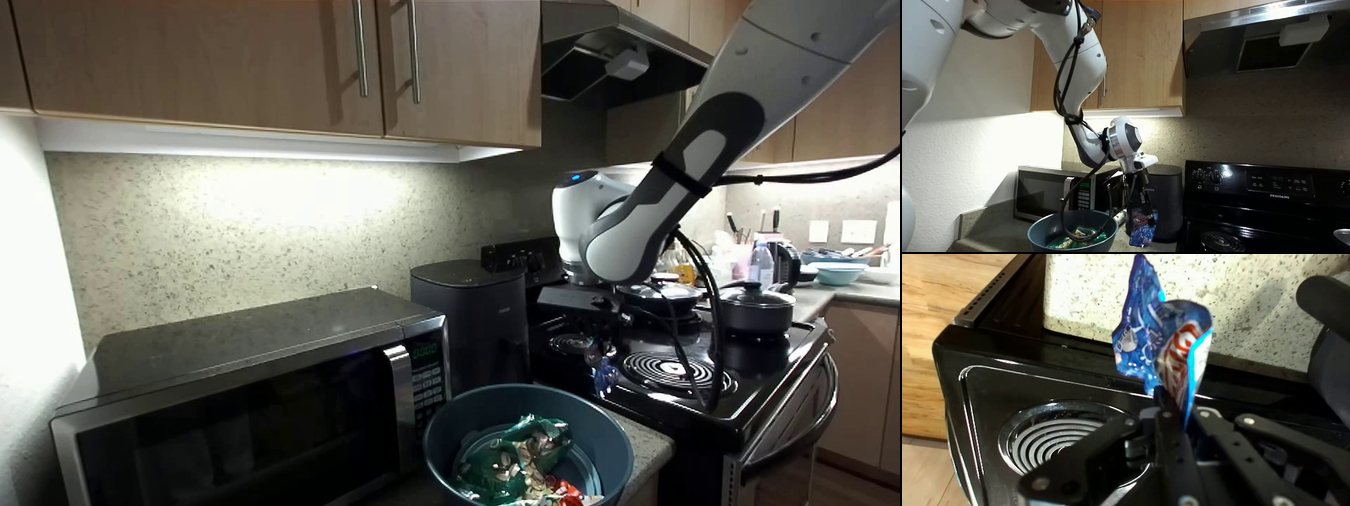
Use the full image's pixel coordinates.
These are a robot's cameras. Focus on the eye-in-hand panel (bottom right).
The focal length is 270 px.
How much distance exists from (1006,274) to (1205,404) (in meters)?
0.364

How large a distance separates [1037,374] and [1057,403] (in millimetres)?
48

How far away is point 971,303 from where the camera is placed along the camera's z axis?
1.123 ft

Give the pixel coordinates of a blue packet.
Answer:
(1140, 331)

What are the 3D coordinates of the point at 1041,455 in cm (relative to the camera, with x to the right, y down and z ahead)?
(-12.4, 11.0, 39.1)

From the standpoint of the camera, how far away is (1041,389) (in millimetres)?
312

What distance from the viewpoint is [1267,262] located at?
27.3cm

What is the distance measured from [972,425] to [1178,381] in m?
0.323

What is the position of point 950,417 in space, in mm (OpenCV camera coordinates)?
(-227, 49, 346)

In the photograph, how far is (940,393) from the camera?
159.4 centimetres

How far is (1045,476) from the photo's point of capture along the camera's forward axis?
0.087 meters

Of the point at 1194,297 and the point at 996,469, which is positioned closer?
the point at 1194,297

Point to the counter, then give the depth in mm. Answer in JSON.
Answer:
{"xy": [1093, 290], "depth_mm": 295}

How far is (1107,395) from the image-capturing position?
0.316 metres

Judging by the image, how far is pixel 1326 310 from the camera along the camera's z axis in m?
0.233

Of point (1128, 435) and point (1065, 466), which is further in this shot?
point (1128, 435)

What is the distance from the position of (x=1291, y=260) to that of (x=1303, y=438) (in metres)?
0.238

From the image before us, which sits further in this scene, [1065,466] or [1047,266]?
[1047,266]

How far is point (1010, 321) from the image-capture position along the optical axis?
0.331 m
